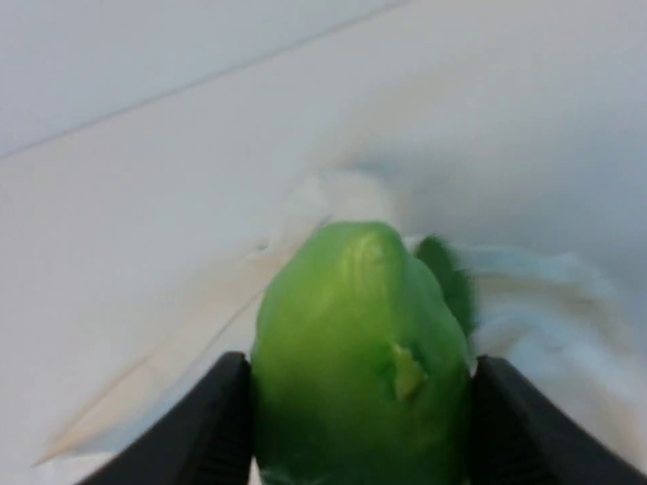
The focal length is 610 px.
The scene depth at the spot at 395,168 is 39 cm.
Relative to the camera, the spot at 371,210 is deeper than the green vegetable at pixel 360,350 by 29 cm.
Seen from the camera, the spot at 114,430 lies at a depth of 36 cm.
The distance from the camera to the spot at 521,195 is 37 cm.
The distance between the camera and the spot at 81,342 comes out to 39 cm.
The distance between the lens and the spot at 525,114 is 38 cm.
